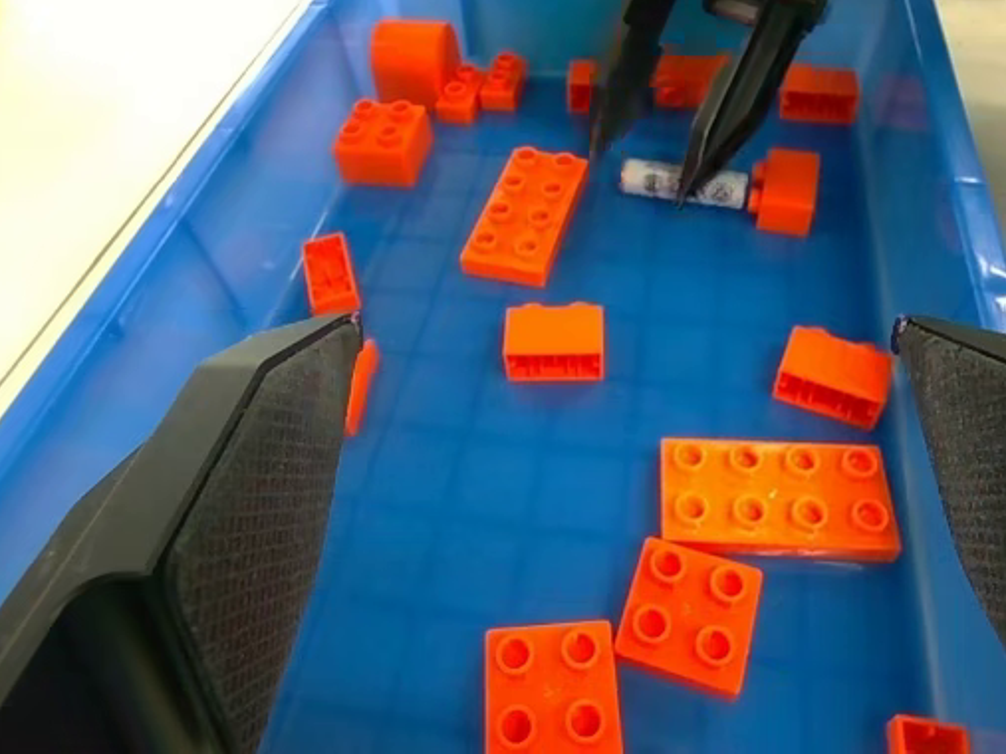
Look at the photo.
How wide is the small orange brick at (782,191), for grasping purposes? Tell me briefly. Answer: The estimated width of the small orange brick at (782,191) is 0.9 inches.
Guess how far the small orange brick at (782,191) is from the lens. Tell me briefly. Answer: The depth of the small orange brick at (782,191) is 10.9 inches.
